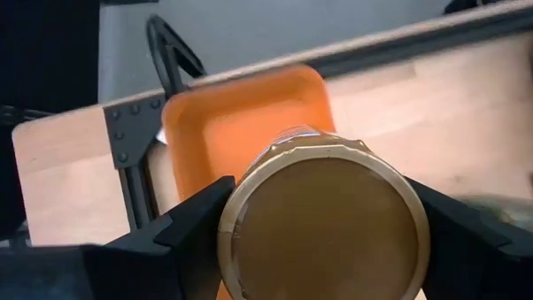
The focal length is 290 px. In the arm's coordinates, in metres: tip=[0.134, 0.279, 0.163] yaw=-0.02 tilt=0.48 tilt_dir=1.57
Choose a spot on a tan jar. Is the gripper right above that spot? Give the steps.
Tan jar: pixel (323, 229)
Where the gripper would land: (312, 193)
Error right in the picture ~ 0.001 m
Error up in the picture ~ -0.008 m
Picture right, in the arm's axes = (cos(yaw), sin(yaw)) = (cos(-0.02), sin(-0.02)) = (1.000, -0.020)
Picture up, in the arm's axes = (-sin(yaw), cos(yaw)) = (0.020, 1.000)
Move = error right * picture right + error up * picture up = 0.001 * (1.000, -0.020) + (-0.008) * (0.020, 1.000) = (0.001, -0.008) m
New position = tip + move = (0.134, 0.279) + (0.001, -0.008) = (0.135, 0.271) m
Length of the move = sqrt(0.001**2 + (-0.008)**2) = 0.008 m
Lined up (within 0.02 m)? 0.008 < 0.02, so yes
